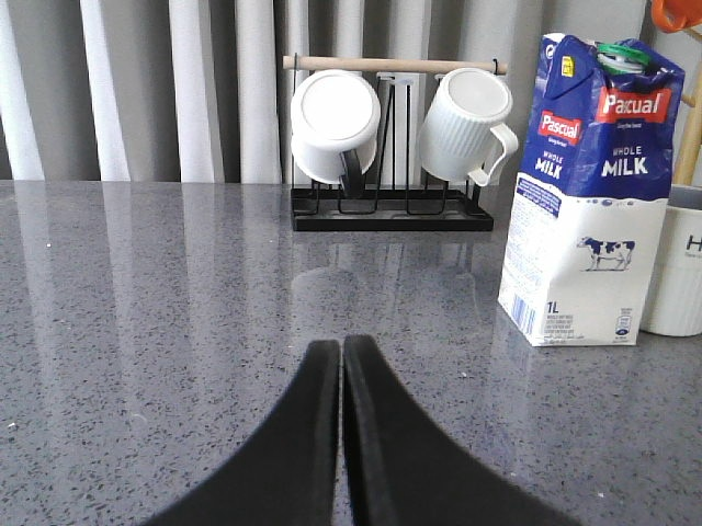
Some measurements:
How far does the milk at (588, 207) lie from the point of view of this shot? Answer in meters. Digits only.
0.331
